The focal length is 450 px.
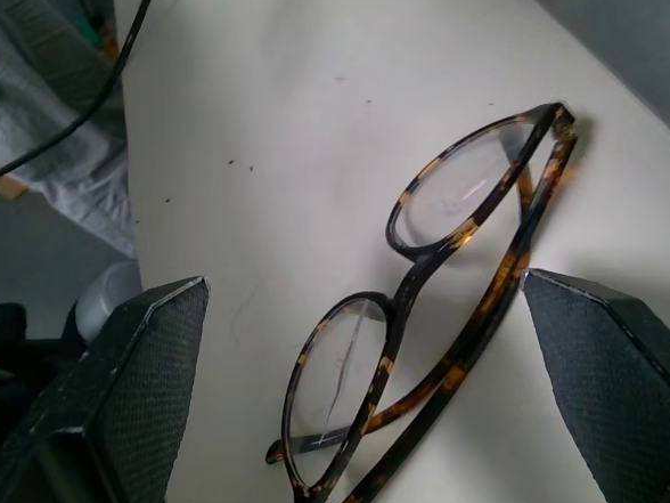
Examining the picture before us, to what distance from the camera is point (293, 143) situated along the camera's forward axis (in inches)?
7.41

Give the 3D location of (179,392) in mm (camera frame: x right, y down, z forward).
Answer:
(-28, 26, 81)

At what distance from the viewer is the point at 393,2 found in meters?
0.193

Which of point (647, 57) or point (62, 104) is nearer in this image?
point (647, 57)

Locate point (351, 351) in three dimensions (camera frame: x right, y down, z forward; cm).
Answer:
(0.5, 3.1, 14.0)

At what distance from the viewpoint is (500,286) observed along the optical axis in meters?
0.124

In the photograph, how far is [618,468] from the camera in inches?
2.78

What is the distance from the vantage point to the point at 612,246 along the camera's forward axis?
0.117 meters

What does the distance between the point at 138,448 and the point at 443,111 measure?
0.461 ft

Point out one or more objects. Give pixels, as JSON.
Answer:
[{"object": "glasses", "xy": [444, 319]}]

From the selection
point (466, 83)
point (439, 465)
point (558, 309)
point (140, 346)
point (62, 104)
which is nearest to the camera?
point (140, 346)

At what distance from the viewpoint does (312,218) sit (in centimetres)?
16.8

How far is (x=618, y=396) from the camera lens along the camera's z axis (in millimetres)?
70

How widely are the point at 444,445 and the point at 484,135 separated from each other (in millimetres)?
96

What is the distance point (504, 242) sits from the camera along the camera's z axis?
131 millimetres

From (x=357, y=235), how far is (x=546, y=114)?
69 mm

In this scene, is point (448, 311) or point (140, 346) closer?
point (140, 346)

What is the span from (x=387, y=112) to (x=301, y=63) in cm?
6.1
